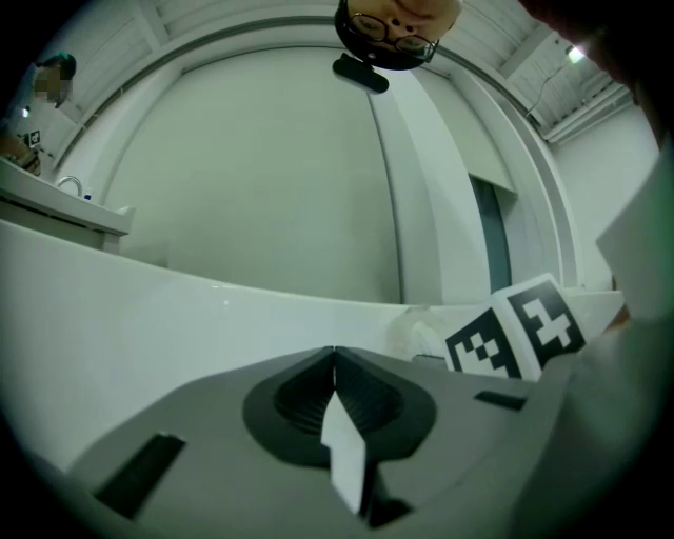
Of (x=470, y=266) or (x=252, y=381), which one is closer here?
(x=252, y=381)

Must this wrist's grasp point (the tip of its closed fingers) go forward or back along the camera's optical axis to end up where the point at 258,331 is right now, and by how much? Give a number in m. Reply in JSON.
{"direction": "forward", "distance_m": 0.125}

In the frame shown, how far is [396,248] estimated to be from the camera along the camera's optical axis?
497 mm

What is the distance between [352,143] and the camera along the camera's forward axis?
50.5 centimetres

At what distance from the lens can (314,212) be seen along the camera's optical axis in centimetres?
45.8

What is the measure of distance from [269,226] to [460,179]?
0.615 m

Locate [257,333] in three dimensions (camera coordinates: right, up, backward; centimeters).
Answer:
(-12.5, -9.7, -23.4)

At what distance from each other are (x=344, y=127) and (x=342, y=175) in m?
0.260

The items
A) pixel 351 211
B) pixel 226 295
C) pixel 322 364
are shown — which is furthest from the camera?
pixel 351 211

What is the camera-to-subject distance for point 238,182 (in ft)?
1.411

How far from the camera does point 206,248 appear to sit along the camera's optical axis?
40.1 centimetres

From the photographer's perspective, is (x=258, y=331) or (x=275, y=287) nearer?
(x=258, y=331)

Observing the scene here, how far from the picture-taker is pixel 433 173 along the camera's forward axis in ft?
1.210

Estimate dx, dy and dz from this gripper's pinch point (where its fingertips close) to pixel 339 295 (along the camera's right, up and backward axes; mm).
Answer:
(5, -9, -338)

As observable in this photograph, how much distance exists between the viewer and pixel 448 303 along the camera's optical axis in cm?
32.9

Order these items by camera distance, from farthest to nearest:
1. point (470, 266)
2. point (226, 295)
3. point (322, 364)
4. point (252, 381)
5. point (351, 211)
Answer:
point (351, 211)
point (470, 266)
point (226, 295)
point (322, 364)
point (252, 381)

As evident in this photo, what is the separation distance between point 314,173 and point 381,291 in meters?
0.439

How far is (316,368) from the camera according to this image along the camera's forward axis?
85mm

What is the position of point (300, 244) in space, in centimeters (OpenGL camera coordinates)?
(-9.8, 8.2, -44.4)

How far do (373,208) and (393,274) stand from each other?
22.3 cm

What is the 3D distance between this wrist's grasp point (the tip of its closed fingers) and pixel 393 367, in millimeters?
43

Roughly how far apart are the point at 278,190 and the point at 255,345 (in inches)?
17.28

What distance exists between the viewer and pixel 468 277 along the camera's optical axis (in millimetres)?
344

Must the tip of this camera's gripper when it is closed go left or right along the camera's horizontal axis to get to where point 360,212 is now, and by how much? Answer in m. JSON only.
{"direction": "right", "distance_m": 0.074}

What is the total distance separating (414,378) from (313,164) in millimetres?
595

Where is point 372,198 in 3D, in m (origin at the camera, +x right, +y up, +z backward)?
(0.125, 0.252, -0.496)
